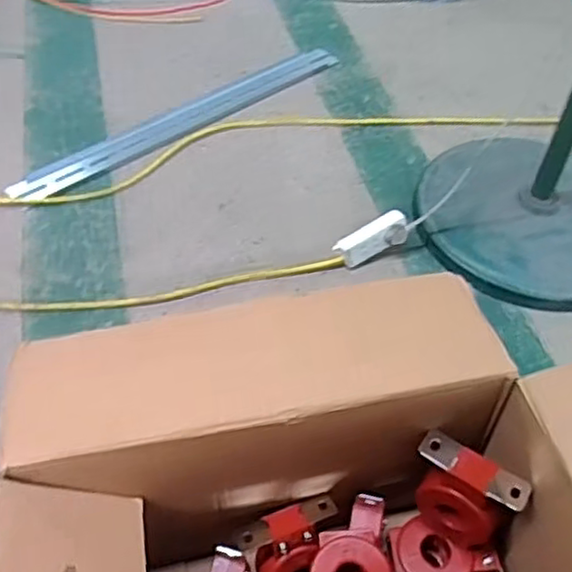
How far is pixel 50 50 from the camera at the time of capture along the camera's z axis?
4.812ft

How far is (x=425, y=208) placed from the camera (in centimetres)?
114.0

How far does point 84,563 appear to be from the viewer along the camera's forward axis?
1.856 feet

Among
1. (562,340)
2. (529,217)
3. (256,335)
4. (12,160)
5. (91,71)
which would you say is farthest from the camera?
(91,71)

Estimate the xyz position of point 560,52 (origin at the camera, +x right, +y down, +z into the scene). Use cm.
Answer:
(60.3, -51.3, 145.6)

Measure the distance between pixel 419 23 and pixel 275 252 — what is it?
33.05 inches

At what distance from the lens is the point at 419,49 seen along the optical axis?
4.972 ft

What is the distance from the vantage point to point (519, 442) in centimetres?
64.8

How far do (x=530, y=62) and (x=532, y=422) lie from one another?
107.6 cm

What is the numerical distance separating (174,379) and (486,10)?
4.535ft

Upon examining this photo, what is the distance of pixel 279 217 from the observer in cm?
114.4

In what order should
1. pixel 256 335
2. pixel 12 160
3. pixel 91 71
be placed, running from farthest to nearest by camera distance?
pixel 91 71
pixel 12 160
pixel 256 335

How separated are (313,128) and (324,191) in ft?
0.59

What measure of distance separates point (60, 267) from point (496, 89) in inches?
37.12

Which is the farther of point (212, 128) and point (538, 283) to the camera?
point (212, 128)

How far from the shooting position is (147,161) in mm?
1232

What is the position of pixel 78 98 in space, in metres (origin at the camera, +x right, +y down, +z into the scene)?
(-0.414, -0.375, 1.348)

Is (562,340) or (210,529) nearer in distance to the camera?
(210,529)

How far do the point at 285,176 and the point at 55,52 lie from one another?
635 mm

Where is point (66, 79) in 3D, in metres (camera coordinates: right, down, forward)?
(-0.453, -0.427, 1.393)

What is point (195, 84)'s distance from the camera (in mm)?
1454

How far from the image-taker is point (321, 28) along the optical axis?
153.4 centimetres

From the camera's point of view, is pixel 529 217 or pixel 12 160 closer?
pixel 529 217
